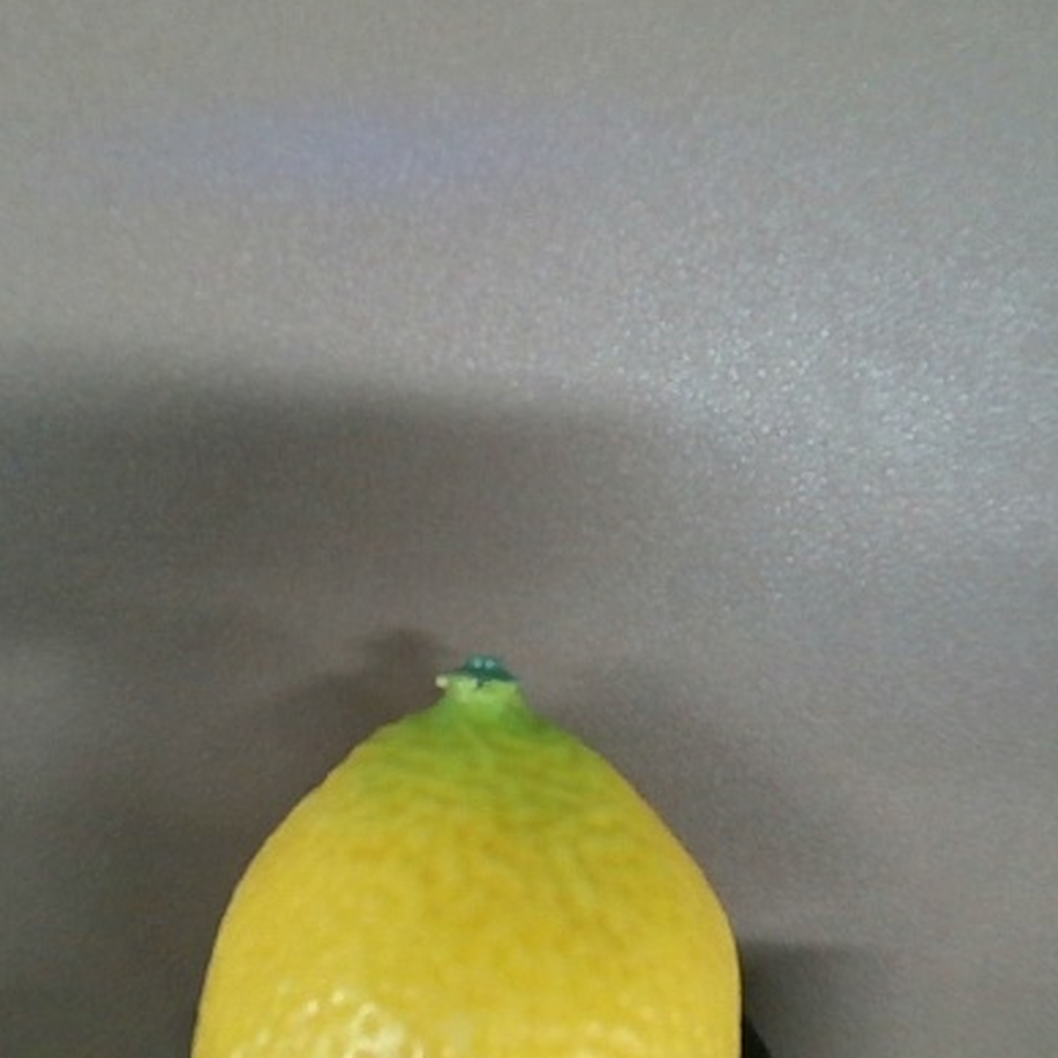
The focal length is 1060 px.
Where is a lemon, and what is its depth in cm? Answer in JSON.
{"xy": [467, 1034], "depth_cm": 8.9}
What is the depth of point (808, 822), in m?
0.148
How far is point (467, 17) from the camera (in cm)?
12.8
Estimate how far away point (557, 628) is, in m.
0.142
